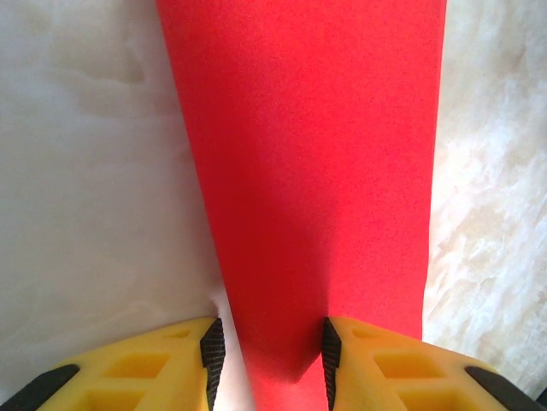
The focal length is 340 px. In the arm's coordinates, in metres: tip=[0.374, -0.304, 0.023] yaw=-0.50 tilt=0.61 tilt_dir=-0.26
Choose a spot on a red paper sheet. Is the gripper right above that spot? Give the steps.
Red paper sheet: at (308, 98)
Spot straight below the gripper: (262, 323)
Offset right in the picture ~ 0.014 m
Offset up in the picture ~ 0.062 m
Picture right, in the arm's axes = (cos(yaw), sin(yaw)) = (cos(-0.50), sin(-0.50)) = (0.878, -0.479)
Picture up, in the arm's axes = (-sin(yaw), cos(yaw)) = (0.479, 0.878)
Move = offset right * picture right + offset up * picture up = 0.014 * (0.878, -0.479) + 0.062 * (0.479, 0.878) = (0.042, 0.048) m
Target = tip + move = (0.374, -0.304) + (0.042, 0.048) = (0.416, -0.256) m
Distance to move = sqrt(0.042**2 + 0.048**2) = 0.064 m
Lined up (within 0.02 m)? 0.064 >= 0.02, so no
